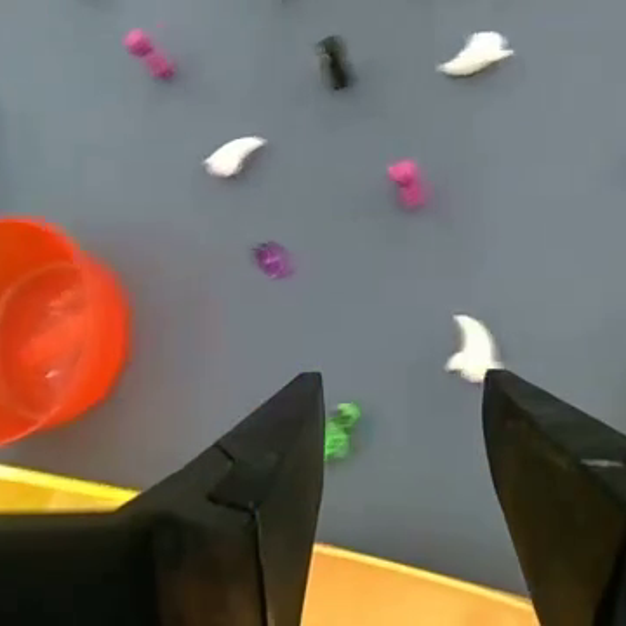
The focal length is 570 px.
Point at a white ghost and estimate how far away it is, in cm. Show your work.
Position in the image: (484, 51)
Edge pixels: (439, 71), (504, 38)
Size in pixels = sqrt((504 - 439)^2 + (71 - 38)^2) = 73 px
True size: about 3.6 cm
Depth = focal length * true size / size in pixels = 570 * 3.6 / 73 = 28.1 cm
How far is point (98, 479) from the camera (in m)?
0.30
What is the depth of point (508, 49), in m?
0.30
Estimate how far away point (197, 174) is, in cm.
32.6
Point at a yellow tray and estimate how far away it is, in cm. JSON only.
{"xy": [369, 592], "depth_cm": 26.1}
